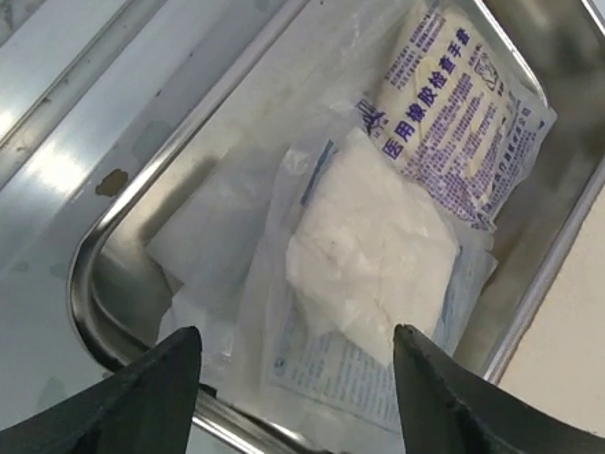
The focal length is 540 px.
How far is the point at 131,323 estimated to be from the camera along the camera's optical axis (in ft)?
0.642

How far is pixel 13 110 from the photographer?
7.23 inches

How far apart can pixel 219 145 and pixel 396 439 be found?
0.130 metres

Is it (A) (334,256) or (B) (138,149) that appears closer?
(A) (334,256)

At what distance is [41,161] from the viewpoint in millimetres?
186

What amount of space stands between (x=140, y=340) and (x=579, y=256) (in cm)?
24.0

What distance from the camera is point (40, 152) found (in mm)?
186

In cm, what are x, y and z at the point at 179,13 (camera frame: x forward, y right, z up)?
(20.4, -4.6, 8.0)

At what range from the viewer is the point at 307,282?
6.79 inches

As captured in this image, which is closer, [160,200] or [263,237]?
[263,237]

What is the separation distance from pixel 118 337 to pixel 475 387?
13.4 centimetres

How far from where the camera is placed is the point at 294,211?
6.93 inches

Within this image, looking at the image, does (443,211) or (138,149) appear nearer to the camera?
(138,149)

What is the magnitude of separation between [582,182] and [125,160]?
0.662 feet

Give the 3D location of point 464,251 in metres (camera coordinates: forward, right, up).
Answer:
(0.220, 0.067, -0.010)

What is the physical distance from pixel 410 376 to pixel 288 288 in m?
0.059

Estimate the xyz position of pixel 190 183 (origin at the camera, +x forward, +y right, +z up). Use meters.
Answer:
(0.200, -0.041, 0.016)

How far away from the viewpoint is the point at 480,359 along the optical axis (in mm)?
221

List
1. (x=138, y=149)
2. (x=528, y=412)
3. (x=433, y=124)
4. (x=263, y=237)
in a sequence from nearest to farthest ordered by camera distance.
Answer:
1. (x=528, y=412)
2. (x=263, y=237)
3. (x=138, y=149)
4. (x=433, y=124)

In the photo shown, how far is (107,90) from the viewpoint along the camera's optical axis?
0.194 metres

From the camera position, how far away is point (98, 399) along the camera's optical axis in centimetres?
9.4

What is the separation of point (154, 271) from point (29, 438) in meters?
0.123

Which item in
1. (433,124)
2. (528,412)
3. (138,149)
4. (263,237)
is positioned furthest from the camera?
(433,124)
